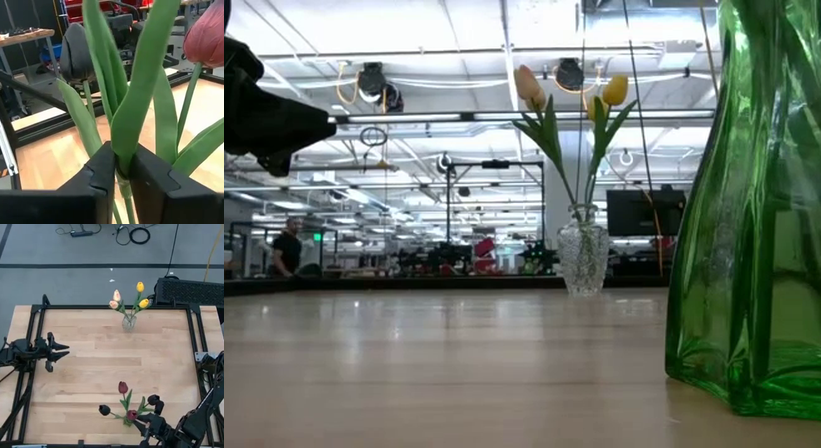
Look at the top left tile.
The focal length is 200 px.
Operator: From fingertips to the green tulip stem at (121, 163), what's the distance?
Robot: 0.6in
